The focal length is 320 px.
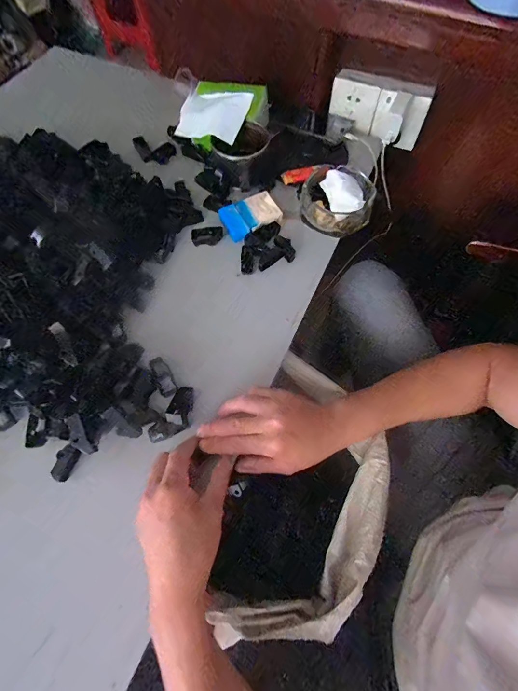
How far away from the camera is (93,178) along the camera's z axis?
462mm

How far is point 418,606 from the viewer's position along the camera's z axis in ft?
1.125

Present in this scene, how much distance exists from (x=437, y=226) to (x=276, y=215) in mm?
434

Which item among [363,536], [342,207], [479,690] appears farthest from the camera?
[342,207]

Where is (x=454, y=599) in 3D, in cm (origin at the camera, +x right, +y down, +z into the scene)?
(18.3, 23.8, 30.2)

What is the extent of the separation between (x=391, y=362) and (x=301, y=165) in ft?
1.234

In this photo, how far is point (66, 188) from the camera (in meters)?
0.447

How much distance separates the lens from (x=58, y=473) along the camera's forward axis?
1.188 feet

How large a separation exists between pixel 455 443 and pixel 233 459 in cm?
29.2

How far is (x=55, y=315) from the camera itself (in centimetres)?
41.5

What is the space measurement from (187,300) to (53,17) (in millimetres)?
1862

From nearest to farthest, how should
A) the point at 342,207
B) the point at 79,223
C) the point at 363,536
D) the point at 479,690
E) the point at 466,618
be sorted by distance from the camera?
the point at 479,690 → the point at 466,618 → the point at 363,536 → the point at 79,223 → the point at 342,207

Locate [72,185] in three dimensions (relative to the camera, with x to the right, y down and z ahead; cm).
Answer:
(-26.1, -22.5, 45.1)

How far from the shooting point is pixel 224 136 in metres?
0.528

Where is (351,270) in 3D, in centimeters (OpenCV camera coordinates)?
(14.8, -12.1, 51.7)

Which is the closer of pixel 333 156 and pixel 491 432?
pixel 491 432

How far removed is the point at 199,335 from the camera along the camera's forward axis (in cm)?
45.7

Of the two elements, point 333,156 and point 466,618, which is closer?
point 466,618

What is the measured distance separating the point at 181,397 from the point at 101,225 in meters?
0.270

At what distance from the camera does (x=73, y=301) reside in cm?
42.8

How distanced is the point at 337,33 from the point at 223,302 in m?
0.479

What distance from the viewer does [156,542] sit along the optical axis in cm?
29.2
